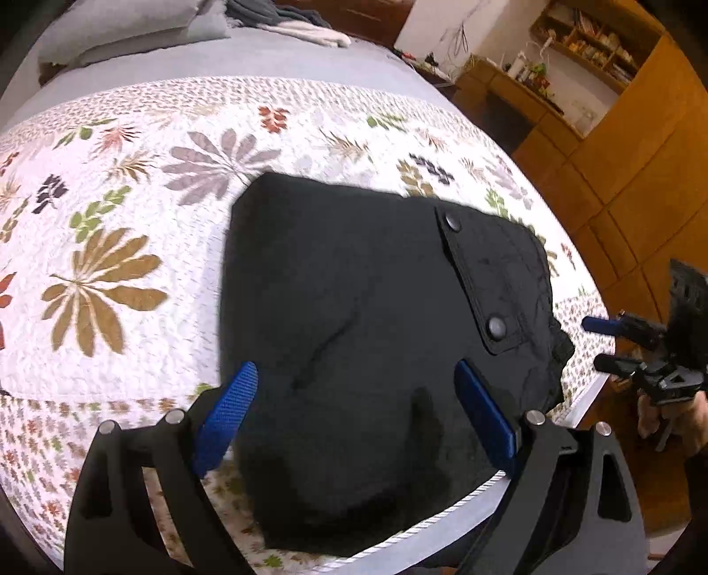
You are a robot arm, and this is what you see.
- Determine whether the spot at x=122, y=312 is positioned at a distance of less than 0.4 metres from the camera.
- yes
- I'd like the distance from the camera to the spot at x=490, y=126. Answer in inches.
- around 61.1 inches
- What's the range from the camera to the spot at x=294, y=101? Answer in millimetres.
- around 422 millimetres
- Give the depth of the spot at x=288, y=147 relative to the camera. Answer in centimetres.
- around 34.1 centimetres
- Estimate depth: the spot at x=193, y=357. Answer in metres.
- around 0.175 metres
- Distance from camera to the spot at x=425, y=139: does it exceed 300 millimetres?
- yes
